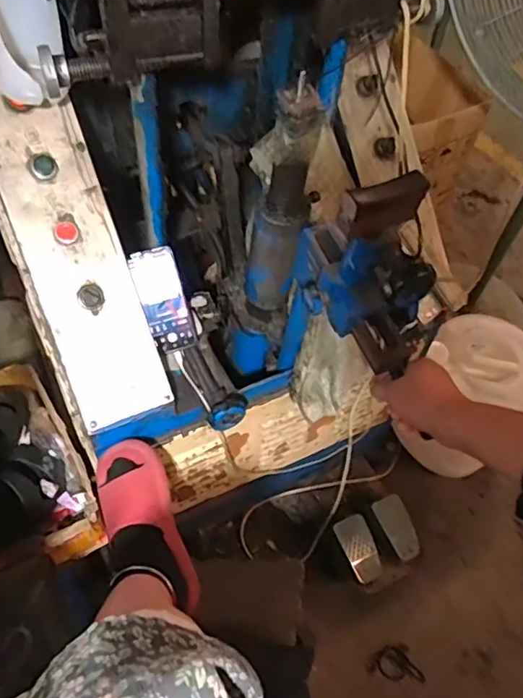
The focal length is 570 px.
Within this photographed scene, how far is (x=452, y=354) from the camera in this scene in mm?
1356

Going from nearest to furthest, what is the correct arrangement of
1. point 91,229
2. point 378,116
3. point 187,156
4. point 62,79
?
point 62,79
point 91,229
point 378,116
point 187,156

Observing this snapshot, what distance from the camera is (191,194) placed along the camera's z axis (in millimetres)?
1211

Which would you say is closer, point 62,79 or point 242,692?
point 242,692

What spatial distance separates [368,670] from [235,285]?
898mm

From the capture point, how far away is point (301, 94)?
2.024ft

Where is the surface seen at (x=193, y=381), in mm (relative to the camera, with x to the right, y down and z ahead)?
(-107, 51, 892)

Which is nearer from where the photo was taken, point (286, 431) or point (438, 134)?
point (286, 431)

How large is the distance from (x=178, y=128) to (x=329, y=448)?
27.75 inches

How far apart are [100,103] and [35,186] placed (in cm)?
21.1

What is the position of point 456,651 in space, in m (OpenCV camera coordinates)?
(0.432, 0.668, 1.249)

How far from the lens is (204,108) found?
979mm

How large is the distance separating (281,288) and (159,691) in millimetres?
577

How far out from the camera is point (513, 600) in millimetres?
1353

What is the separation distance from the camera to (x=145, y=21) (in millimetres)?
575

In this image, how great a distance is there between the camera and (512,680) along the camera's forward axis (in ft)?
4.097

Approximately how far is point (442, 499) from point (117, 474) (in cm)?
95.6

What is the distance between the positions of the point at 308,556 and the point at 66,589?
57.6cm

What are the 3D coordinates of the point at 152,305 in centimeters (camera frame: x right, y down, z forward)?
(-16.8, -6.7, 88.6)

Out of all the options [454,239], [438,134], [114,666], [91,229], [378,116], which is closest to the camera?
[114,666]

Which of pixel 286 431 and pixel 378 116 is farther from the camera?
pixel 286 431

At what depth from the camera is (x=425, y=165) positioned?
49.05 inches

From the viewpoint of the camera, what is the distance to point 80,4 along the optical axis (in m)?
0.677
